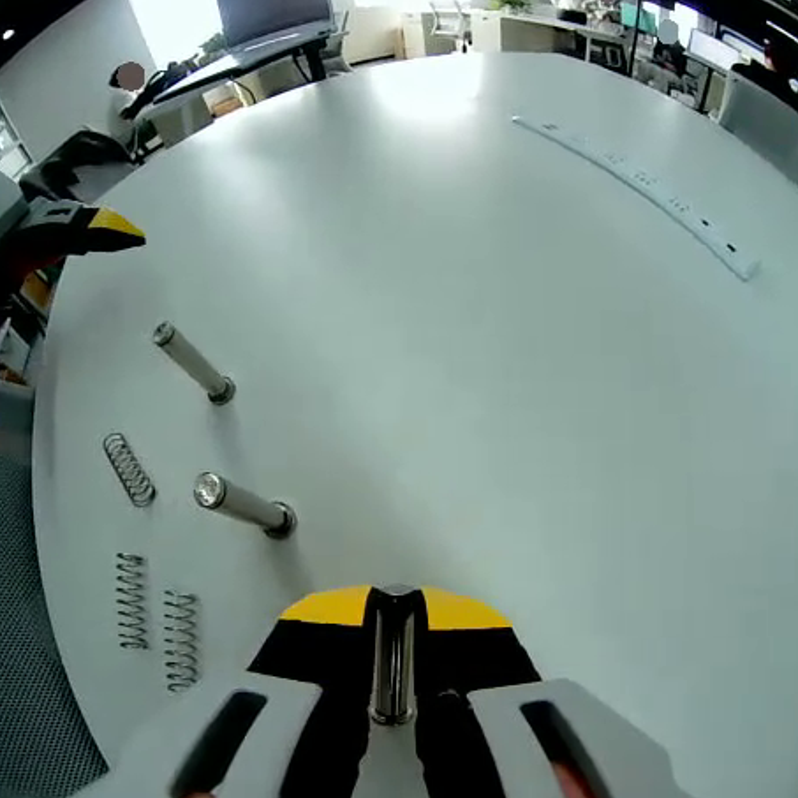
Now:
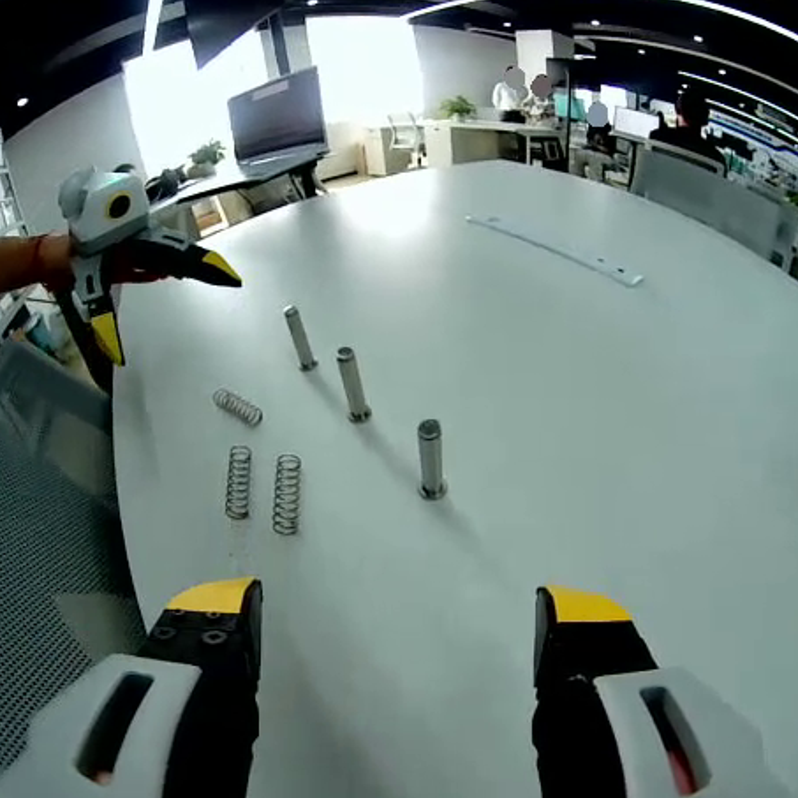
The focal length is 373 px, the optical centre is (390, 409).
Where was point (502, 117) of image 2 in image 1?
[561, 15]
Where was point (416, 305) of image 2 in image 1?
[411, 272]
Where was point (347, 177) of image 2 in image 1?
[382, 59]
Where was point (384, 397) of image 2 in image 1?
[322, 483]
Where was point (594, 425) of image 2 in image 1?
[651, 586]
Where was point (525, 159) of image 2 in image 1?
[584, 58]
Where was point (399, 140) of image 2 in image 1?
[441, 26]
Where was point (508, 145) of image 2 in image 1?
[565, 44]
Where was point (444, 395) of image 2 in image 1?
[422, 497]
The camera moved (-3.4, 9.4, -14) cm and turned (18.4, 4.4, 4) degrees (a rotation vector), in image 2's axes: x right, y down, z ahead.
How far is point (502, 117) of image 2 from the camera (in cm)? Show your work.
Same point in image 1: (561, 15)
Lens distortion: too large to triangulate
Depth ≈ 325.2 cm
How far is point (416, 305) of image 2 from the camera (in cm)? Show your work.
Same point in image 1: (411, 272)
Lens distortion: too large to triangulate
Depth ≈ 36.7 cm
